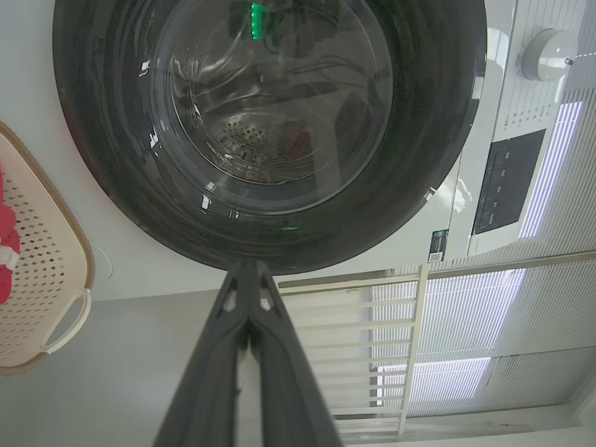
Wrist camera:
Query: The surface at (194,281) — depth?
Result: 0.52 m
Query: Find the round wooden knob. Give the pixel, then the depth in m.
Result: not found
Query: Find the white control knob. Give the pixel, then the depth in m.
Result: (545,55), 0.35 m
